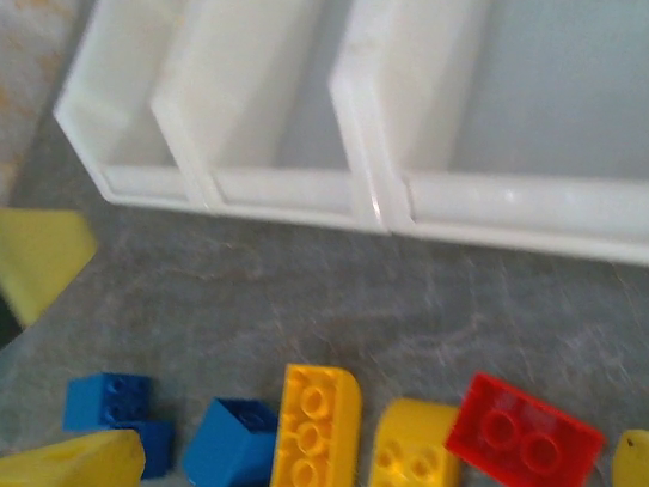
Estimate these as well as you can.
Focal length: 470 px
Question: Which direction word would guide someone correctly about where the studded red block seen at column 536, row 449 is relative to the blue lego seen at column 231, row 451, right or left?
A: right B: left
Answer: A

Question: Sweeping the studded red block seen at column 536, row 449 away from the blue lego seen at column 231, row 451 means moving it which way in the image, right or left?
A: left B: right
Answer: B

